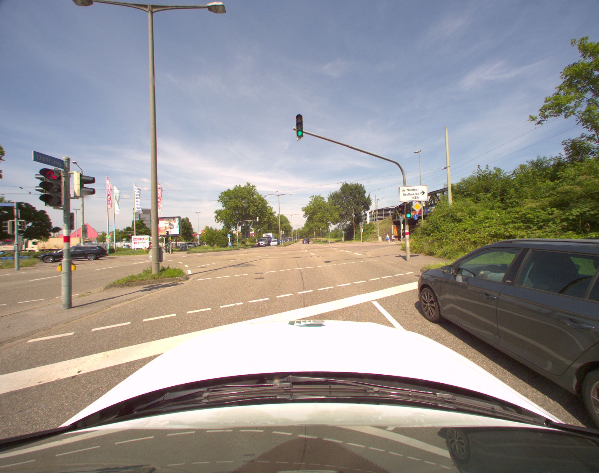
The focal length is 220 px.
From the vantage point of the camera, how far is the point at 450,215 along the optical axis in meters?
16.3

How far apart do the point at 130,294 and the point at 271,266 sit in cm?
617

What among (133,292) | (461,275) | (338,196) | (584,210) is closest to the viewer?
(461,275)

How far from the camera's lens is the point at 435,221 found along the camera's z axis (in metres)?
16.1

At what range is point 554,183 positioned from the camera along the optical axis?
11.9 m

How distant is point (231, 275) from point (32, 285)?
7.77m

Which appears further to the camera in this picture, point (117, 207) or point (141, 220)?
point (141, 220)

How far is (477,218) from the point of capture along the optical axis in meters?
12.5

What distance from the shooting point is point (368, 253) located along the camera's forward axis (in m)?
17.9

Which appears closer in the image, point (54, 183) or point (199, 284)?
point (54, 183)

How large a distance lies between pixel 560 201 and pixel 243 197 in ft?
144

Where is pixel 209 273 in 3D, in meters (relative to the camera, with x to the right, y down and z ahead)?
(-4.09, 1.64, 9.73)

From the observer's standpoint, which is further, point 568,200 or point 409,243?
point 409,243

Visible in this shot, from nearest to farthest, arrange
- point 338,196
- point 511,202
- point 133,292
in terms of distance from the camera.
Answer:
point 133,292
point 511,202
point 338,196

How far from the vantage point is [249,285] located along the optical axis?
7.12m

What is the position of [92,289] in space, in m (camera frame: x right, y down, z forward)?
(-7.04, 1.77, 7.46)

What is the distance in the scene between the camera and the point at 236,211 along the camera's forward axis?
4782cm

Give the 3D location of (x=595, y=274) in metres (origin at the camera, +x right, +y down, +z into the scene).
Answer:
(2.31, 0.30, 1.78)

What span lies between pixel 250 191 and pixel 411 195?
3946cm

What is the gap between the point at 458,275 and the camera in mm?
3191

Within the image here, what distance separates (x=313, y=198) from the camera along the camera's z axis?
60133 millimetres

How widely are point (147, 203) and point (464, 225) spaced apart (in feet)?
50.4

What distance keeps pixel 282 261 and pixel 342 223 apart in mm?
53722
